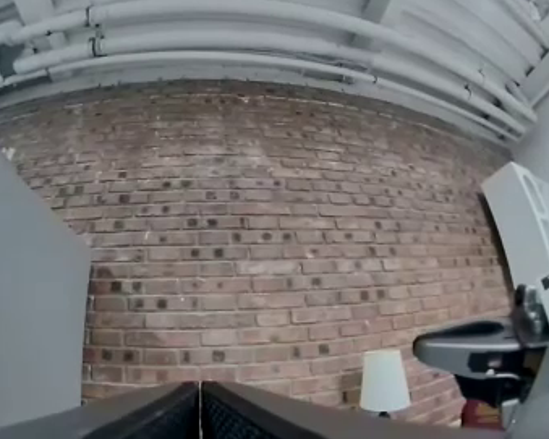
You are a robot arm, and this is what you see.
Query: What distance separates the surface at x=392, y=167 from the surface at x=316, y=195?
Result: Around 54.4cm.
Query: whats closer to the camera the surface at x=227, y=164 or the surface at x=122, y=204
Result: The surface at x=122, y=204.
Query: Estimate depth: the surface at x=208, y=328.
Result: Around 71.4cm.
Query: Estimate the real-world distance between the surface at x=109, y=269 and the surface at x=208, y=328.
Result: Around 40.8cm.
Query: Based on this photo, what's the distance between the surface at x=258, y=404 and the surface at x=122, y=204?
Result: Around 95.4cm.
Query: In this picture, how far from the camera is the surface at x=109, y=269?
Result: Around 69.6cm.
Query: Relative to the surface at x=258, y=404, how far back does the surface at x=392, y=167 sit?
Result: Around 125.9cm.
